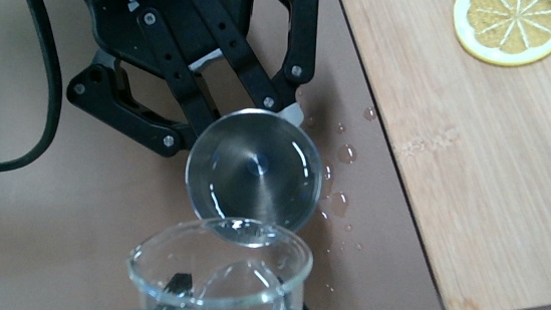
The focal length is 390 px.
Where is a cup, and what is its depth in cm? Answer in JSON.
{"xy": [219, 281], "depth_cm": 15.0}
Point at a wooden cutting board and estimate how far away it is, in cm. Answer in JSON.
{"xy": [482, 133], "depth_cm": 20.7}
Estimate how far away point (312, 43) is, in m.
0.170
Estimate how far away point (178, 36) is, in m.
0.172
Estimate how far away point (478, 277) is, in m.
0.196
